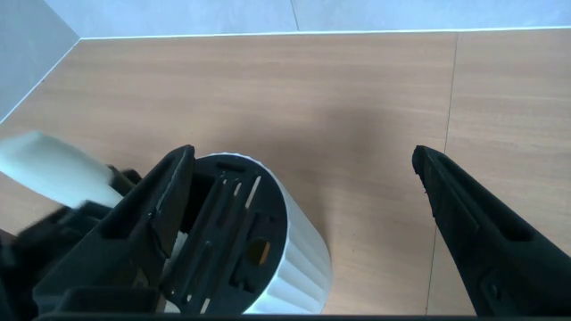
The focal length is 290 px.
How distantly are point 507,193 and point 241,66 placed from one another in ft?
1.811

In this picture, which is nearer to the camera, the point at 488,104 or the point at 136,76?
the point at 488,104

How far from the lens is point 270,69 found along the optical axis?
63.6 cm

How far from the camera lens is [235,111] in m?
0.598

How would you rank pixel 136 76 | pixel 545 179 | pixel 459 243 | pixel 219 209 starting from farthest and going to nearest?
pixel 136 76 → pixel 545 179 → pixel 219 209 → pixel 459 243

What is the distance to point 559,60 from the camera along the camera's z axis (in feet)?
1.489

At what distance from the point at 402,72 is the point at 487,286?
20.15 inches

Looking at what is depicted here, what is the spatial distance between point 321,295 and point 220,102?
44.0 centimetres

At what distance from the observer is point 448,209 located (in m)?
0.099

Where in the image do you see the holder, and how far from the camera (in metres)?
(281, 245), 0.211 metres

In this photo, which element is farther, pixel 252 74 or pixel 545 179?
pixel 252 74

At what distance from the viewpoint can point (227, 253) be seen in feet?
0.721

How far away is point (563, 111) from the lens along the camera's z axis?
410 mm

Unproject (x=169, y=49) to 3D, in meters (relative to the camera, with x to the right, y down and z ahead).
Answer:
(-0.314, -0.307, 0.808)

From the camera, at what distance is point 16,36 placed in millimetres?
828

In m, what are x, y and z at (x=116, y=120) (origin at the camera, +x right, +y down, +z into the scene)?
(-0.403, -0.095, 0.703)

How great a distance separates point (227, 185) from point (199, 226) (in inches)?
1.60

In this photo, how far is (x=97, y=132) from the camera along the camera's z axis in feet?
2.293

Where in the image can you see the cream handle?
(53,168)
